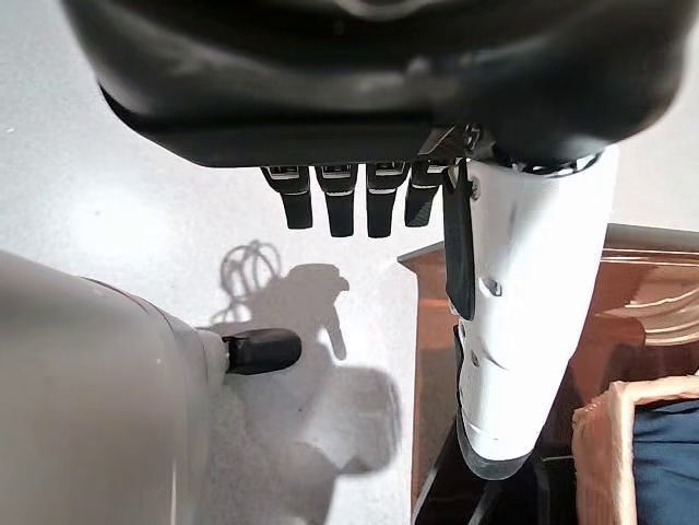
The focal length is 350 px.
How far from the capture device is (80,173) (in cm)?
48.8

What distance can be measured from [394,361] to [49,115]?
24.38 inches

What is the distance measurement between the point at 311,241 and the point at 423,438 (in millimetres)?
352

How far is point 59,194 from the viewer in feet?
1.560

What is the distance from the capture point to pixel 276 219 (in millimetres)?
556

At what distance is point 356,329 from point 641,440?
37.7cm

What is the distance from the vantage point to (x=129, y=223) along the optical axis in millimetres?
493

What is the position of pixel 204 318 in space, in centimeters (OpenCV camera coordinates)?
(-21.9, 8.5, 49.5)

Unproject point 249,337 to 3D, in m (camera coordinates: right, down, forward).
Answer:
(-0.150, 0.107, 0.477)

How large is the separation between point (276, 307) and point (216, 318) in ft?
0.276

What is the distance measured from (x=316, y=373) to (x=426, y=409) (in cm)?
18.6

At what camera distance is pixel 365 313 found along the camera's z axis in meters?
0.565

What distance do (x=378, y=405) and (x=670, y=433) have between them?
0.372 metres

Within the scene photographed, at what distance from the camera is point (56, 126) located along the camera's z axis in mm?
493

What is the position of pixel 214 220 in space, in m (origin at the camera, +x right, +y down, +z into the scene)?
(-0.219, -0.057, 0.527)

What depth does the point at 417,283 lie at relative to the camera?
602 mm

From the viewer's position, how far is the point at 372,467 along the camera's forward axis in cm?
51.6

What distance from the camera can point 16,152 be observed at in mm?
472
